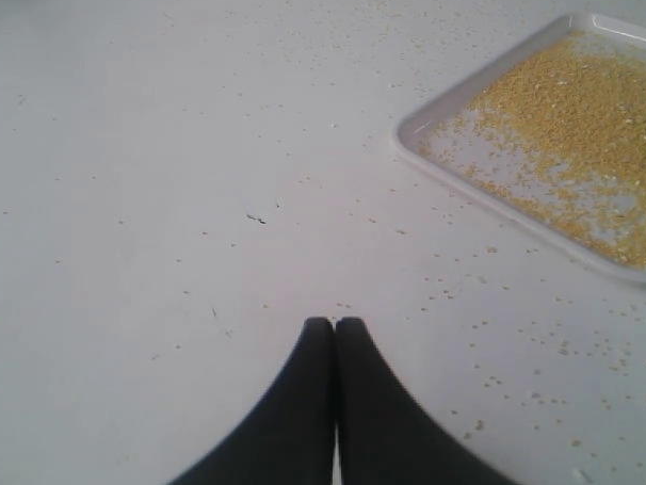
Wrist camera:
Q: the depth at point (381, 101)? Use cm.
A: 40.0 centimeters.
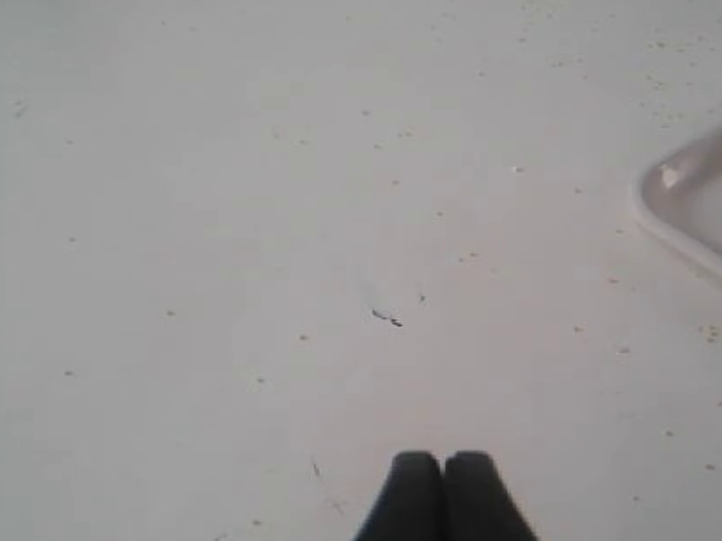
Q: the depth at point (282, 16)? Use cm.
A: 52.3 centimeters.
